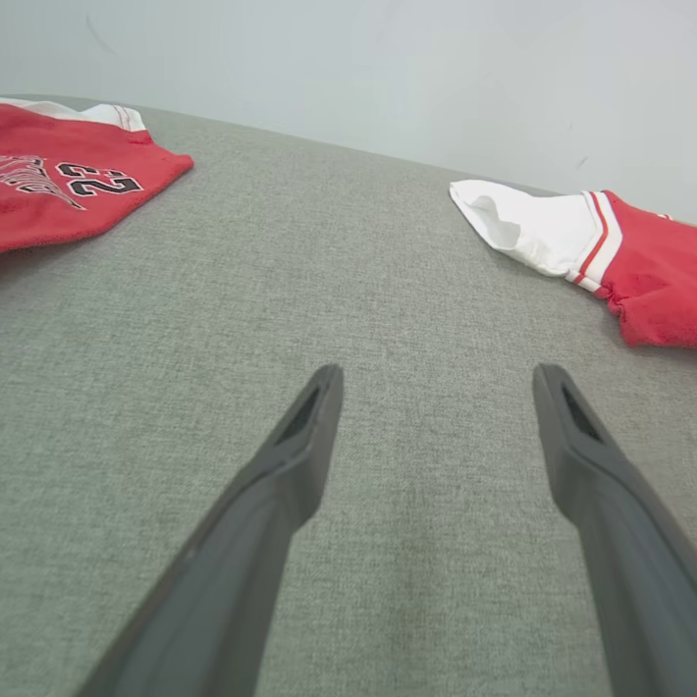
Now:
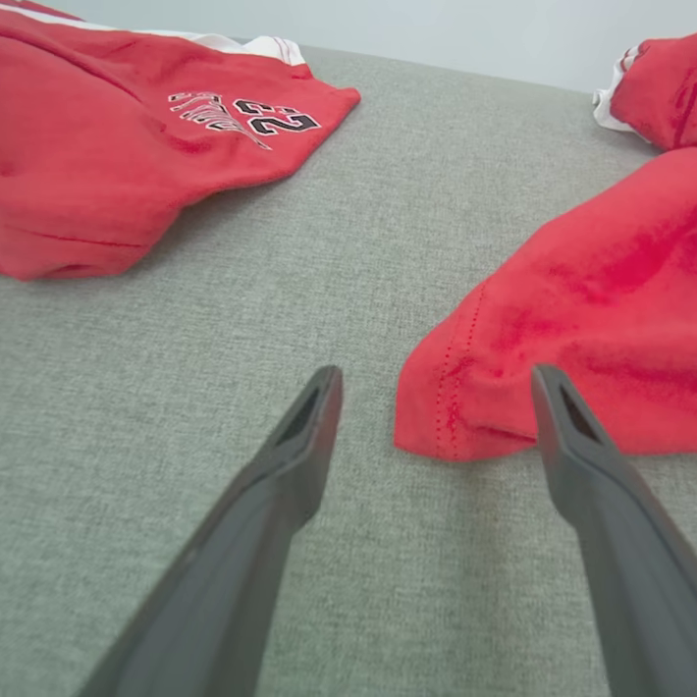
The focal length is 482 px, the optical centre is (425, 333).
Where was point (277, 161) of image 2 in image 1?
[88, 221]
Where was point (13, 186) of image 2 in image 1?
out of view
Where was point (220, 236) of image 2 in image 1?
[16, 289]
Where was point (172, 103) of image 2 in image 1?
out of view
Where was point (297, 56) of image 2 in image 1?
[138, 123]
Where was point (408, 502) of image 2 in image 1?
[155, 526]
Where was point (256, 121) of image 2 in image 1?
[77, 183]
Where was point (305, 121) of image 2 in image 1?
[129, 184]
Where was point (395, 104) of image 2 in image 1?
[228, 170]
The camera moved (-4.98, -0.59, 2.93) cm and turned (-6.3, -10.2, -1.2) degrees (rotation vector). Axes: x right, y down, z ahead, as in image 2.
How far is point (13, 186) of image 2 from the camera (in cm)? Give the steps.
Same point in image 1: out of view, so can't triangulate
Estimated depth ≈ 13.5 cm
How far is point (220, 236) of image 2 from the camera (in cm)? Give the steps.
Same point in image 1: (16, 289)
Lens distortion: too large to triangulate
Estimated depth ≈ 17.9 cm
